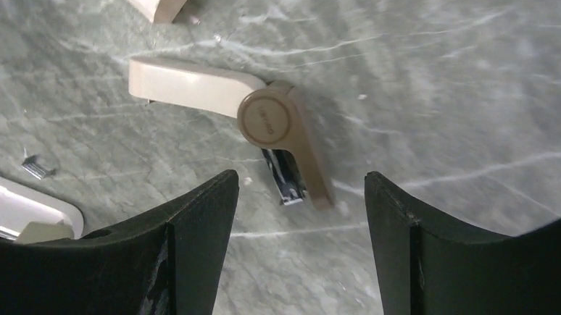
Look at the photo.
What's the approach-axis offset to the stapler at column 225, row 92 from the fingertips? I need it in inches. Counting only the direction the gripper points, the stapler at column 225, row 92 is ahead of the jaw tips by 0.9 inches.
The stapler at column 225, row 92 - right of the hand or not? Reply YES or NO. NO
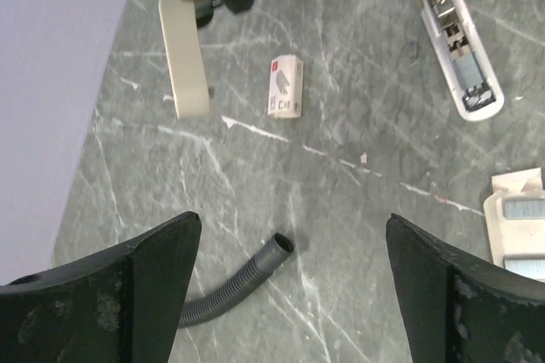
What's the approach-axis offset to the small staple box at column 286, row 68 from the fingertips? I need it in inches. Counting only the direction the gripper points, the small staple box is ahead of the jaw tips by 7.6 inches.
The small staple box - right of the hand or not? Reply YES or NO. NO
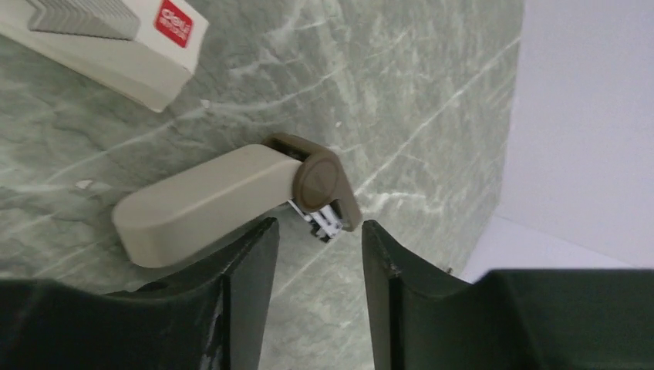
The stapler at column 183, row 212 - right of the hand or not? Reply YES or NO. NO
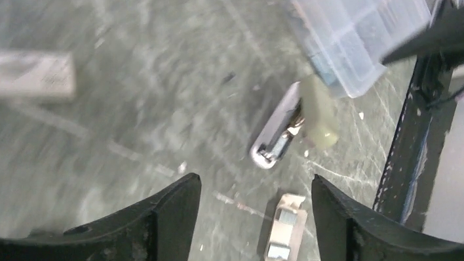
The small white box at column 31, row 74 - right of the hand or not? Reply YES or NO. NO
